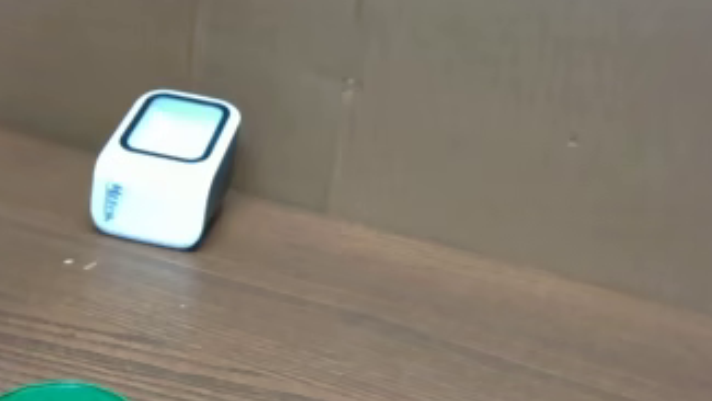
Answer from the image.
How far does point (467, 244) sit from point (12, 226)? I need it in centimetres. Answer in a sentence.
distance from point (12, 226) to point (467, 244) is roughly 37.9 cm

How far does point (621, 292) sit from point (93, 1)? I need it in centimetres. Answer in a sentence.
distance from point (93, 1) to point (621, 292) is roughly 54.4 cm

How far does point (491, 117) sit from point (163, 139)? I need it in centimetres. Answer in a sentence.
distance from point (163, 139) to point (491, 117) is roughly 27.0 cm

Point (12, 226) is how far from the camera? I need it in centimetres. Answer in a sentence.
In this image, the depth of point (12, 226) is roughly 53.1 cm.

Is point (93, 1) more distant from the camera than 130 cm? Answer yes or no.
No

Camera-to-point (163, 139) range? I need it in centimetres. Answer in a sentence.
Point (163, 139) lies at roughly 56.4 cm from the camera.

